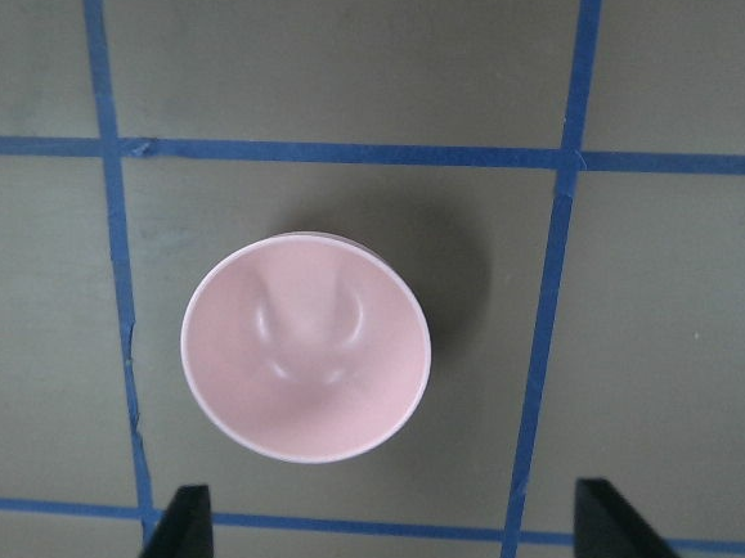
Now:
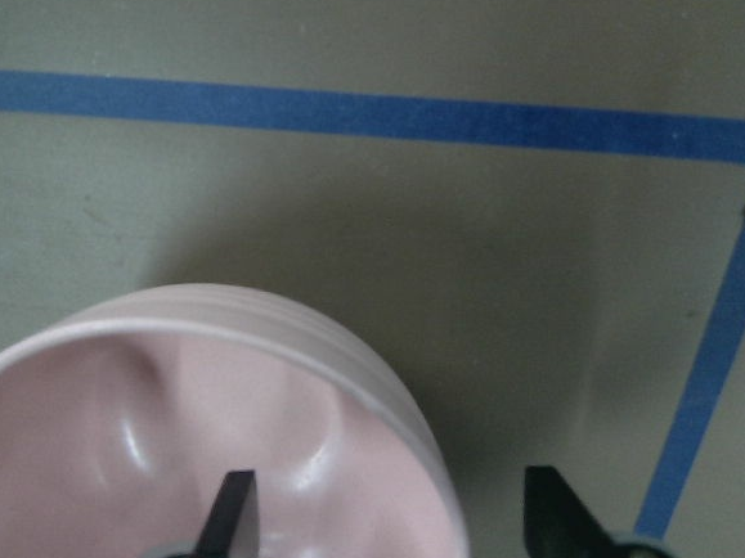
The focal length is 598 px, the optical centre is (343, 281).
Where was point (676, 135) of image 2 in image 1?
[516, 157]
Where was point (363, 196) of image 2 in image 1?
[373, 192]
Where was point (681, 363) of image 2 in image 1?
[537, 271]
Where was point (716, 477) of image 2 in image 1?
[566, 336]
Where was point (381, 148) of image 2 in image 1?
[381, 169]
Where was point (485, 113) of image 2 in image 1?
[429, 151]
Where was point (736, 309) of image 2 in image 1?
[559, 240]
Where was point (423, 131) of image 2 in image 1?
[401, 160]
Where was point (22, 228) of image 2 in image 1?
[199, 217]
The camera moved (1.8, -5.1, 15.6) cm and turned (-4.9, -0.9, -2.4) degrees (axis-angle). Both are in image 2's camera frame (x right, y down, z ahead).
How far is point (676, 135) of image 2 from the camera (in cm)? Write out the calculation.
Match in image 1: (516, 157)
Lens distortion: small
With the camera's turn undone = (516, 157) rotated by (4.9, 0.9, 2.4) degrees = (536, 110)
Parallax in x = 536 - 676 = -140 px
Pixels from centre = 536 - 343 = 193 px
Depth = (focal length * move right - pixels from centre * move ahead) / parallax = (598 * 1.8 - 193 * 15.6) / (-140) = (1076.4 - 3010.8) / (-140) = -1934.4 / (-140) = 13.8 cm
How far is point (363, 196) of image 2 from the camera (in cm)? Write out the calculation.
Match in image 1: (373, 192)
Lens distortion: small
With the camera's turn undone = (373, 192) rotated by (4.9, 0.9, 2.4) degrees = (388, 140)
Parallax in y = 140 - 196 = -56 px
Pixels from centre = 140 - 281 = -141 px
Depth = (focal length * move down - pixels from centre * move ahead) / parallax = (598 * (-5.1) - (-141) * 15.6) / (-56) = (-3049.8 - (-2199.6)) / (-56) = -850.2 / (-56) = 15.2 cm
